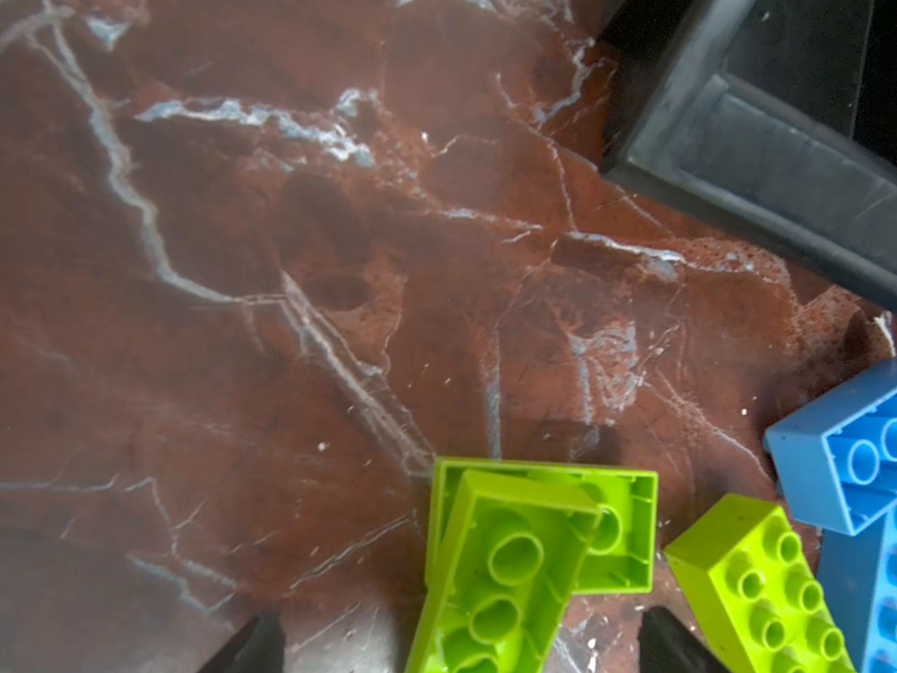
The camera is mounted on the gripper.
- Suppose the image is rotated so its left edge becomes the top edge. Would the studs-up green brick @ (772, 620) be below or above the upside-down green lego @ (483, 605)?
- below
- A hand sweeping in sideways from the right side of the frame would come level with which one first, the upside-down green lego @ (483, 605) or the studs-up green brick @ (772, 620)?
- the studs-up green brick
